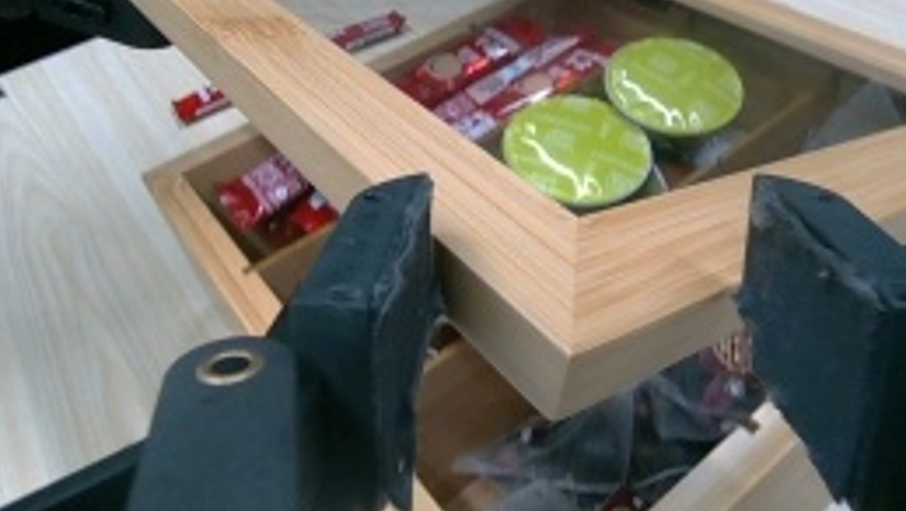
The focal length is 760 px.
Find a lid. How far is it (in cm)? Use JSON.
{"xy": [676, 89], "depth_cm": 28.8}
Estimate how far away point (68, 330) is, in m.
0.328
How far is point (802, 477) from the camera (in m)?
0.200
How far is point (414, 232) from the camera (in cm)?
8.4
